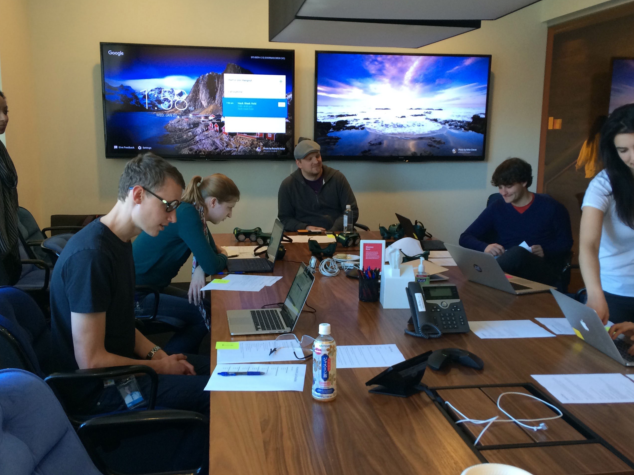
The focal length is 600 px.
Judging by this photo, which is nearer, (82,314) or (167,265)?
(82,314)

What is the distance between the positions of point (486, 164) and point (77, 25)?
12.9 feet

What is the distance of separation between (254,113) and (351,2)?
3.13 meters

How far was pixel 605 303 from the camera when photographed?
87.4 inches

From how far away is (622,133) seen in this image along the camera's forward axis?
229cm

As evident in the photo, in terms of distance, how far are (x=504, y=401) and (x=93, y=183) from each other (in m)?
4.55

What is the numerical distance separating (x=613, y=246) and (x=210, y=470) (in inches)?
76.8

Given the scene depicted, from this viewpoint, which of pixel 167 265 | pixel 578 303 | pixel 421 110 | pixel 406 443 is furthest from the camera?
pixel 421 110

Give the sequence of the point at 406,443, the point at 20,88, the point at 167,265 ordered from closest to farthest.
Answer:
the point at 406,443, the point at 167,265, the point at 20,88

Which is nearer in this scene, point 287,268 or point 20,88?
point 287,268

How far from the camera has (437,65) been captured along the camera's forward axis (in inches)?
221

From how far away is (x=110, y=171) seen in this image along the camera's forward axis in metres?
5.29

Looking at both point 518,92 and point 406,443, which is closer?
point 406,443

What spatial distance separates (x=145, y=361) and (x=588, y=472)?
1.57 meters

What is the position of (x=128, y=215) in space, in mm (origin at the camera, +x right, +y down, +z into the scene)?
(-666, -76, 2136)

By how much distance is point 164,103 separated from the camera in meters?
5.15

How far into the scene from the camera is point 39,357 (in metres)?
2.07

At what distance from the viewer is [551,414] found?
148 cm

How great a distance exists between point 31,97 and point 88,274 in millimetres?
3692

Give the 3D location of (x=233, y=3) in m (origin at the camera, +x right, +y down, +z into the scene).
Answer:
(-0.72, -2.01, 5.23)

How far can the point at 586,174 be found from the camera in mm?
5554

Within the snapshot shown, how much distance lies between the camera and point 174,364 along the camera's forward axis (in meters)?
2.23

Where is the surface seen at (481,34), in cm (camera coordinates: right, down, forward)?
(158, -194, 577)
